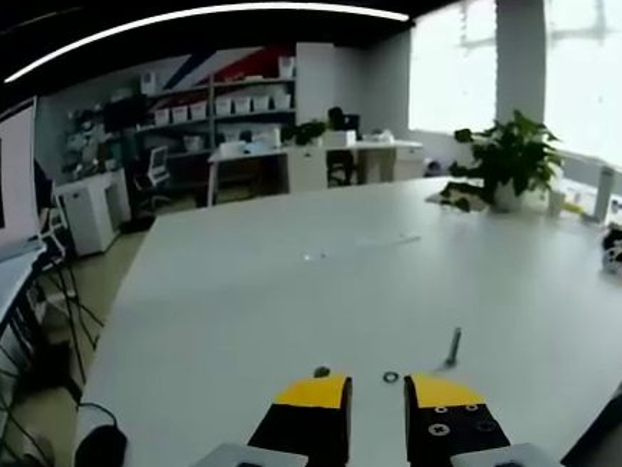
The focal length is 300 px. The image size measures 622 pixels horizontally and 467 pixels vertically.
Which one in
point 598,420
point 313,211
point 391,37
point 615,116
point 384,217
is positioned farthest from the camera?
point 391,37

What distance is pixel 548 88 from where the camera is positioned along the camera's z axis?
1.852 metres

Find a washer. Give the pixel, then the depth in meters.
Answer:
[390,378], 0.335 meters

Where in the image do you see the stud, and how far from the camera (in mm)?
[453, 347], 326 mm

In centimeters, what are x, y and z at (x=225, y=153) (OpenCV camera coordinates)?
(-92.8, -83.0, 306.6)

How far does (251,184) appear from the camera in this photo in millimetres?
4675

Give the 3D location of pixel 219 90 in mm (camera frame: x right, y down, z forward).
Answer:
(-1697, -2458, 4760)

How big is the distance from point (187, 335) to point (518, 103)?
310.8 cm

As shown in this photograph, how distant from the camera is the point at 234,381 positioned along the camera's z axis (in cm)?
35.5

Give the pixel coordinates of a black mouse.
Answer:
(101, 463)

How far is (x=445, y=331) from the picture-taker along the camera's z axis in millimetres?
402

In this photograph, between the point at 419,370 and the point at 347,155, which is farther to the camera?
the point at 347,155

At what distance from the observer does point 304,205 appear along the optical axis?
1072 millimetres

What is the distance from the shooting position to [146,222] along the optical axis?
3.742 meters

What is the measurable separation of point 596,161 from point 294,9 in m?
4.834

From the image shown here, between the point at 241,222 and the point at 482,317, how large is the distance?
0.742 meters

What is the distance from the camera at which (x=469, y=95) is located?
2.910 metres

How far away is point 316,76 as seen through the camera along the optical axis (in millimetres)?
4976

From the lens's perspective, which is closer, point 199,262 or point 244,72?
point 199,262

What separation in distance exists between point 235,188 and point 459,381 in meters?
4.576
